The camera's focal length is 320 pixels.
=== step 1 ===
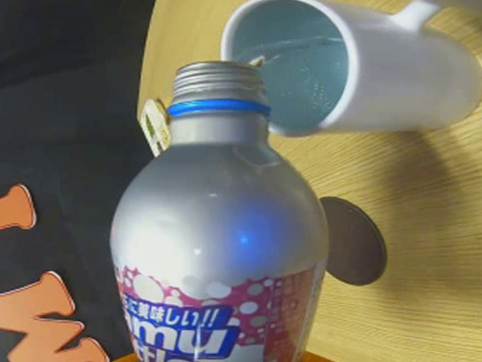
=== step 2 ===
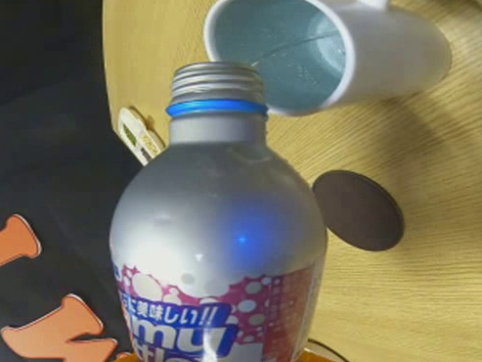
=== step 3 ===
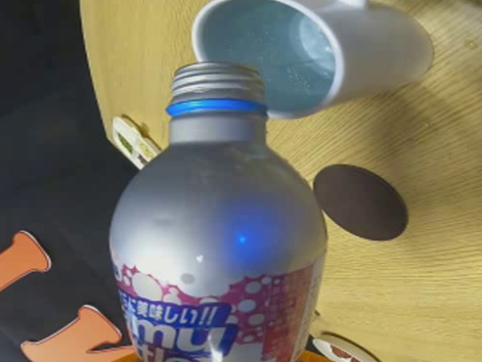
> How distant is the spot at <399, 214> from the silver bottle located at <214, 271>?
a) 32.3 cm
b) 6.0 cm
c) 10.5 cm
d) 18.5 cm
d) 18.5 cm
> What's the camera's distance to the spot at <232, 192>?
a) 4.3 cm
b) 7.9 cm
b) 7.9 cm
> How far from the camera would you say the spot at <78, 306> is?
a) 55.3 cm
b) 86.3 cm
a) 55.3 cm
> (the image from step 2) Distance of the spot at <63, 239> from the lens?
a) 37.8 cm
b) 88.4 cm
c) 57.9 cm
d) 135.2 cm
c) 57.9 cm
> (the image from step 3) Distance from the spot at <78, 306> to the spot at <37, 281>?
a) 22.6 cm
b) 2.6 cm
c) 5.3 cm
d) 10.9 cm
d) 10.9 cm
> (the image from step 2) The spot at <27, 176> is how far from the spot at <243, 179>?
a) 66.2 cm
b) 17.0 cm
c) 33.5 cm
a) 66.2 cm
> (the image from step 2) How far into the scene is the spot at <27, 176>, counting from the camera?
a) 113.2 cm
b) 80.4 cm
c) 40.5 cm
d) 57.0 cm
d) 57.0 cm
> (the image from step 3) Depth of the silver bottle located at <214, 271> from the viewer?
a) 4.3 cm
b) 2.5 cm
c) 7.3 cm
c) 7.3 cm
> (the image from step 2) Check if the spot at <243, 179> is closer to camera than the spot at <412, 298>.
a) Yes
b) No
a) Yes
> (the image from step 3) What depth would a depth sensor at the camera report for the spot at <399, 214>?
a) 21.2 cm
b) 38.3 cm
a) 21.2 cm
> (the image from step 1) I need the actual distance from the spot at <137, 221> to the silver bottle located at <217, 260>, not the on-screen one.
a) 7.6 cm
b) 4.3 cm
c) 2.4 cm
c) 2.4 cm
